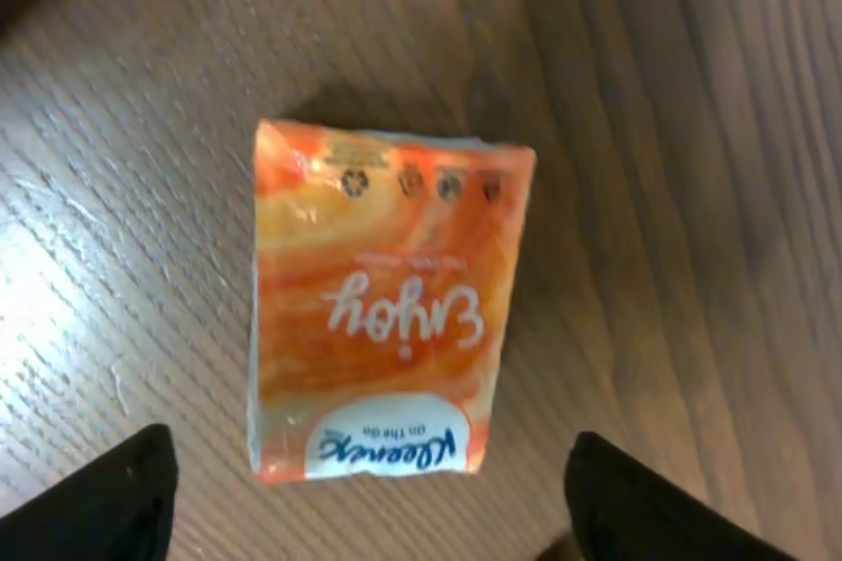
Query: In the wrist-mounted camera's frame, is an up or a down shift needed to point at the orange pack at (392, 209)?
Result: Up.
Query: I need to line up with the orange pack at (392, 209). How far sideways?
Result: 0.3 cm right.
Query: How far is it, along the gripper's heading, from the fingertips to the orange pack at (392, 209)?
Result: 1.6 cm.
